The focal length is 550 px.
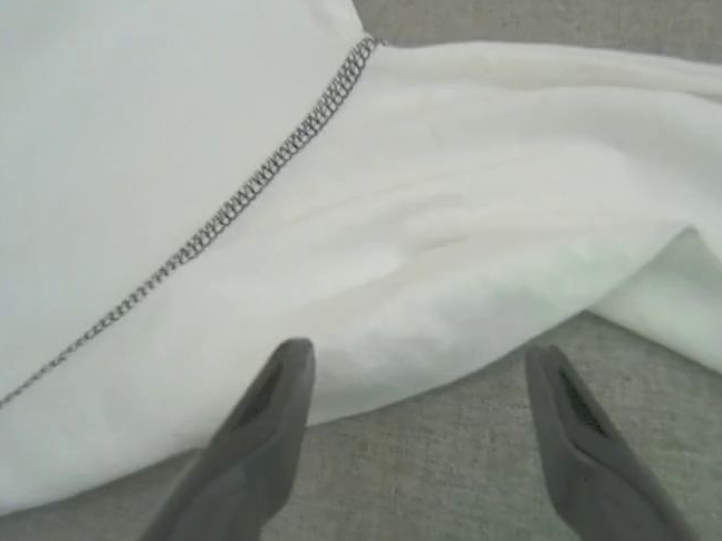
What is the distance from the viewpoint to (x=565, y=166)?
0.140 m

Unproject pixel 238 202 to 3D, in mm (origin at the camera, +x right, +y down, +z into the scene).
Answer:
(-37, -20, 171)

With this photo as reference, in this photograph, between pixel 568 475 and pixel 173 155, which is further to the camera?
pixel 173 155

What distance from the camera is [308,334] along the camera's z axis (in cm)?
13.5

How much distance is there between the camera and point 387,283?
0.136 meters

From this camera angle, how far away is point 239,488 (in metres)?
0.078

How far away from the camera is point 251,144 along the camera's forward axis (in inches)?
7.12

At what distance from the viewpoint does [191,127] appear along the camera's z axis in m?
0.189

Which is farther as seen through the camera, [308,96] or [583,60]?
[308,96]

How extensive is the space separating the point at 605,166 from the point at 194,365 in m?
0.116

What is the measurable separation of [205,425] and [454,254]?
0.074m

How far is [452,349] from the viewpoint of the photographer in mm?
126

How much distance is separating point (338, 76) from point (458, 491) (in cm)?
13.1

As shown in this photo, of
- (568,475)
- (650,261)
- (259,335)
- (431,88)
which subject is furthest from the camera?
(431,88)

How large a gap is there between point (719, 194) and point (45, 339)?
0.637ft

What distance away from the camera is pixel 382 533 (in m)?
0.119

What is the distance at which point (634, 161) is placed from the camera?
0.135 m

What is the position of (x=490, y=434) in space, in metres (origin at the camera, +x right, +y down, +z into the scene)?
(0.029, 0.037, 0.120)

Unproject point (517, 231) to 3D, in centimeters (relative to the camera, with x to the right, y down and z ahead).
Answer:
(3.8, -0.9, 13.2)

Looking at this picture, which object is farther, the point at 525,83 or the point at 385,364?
the point at 525,83

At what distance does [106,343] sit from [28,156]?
0.086m

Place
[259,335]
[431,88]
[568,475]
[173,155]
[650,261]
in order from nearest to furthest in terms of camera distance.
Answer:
[568,475], [650,261], [259,335], [431,88], [173,155]

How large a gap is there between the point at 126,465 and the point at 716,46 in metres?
0.196
